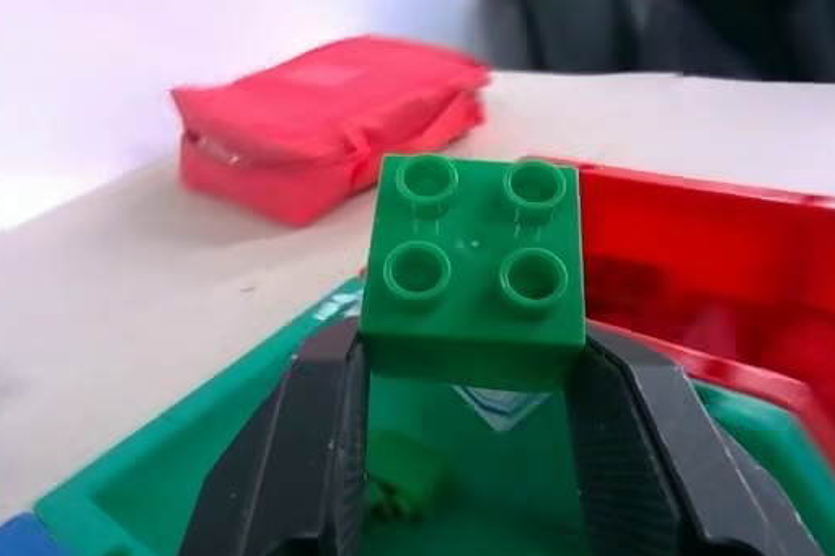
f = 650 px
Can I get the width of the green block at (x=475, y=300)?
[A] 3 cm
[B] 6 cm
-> A
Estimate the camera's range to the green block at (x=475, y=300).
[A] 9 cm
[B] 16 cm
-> A
